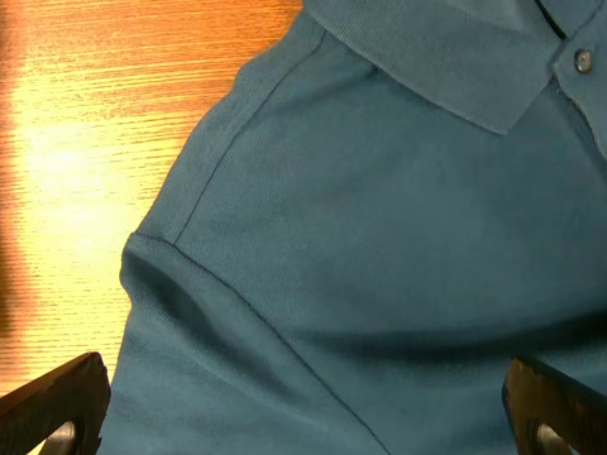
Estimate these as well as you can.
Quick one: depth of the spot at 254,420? ~219 millimeters
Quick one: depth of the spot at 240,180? ~206 millimeters
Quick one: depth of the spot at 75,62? ~208 millimeters
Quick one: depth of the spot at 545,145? ~210 millimeters
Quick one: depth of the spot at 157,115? ~209 millimeters
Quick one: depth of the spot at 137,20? ~206 millimeters
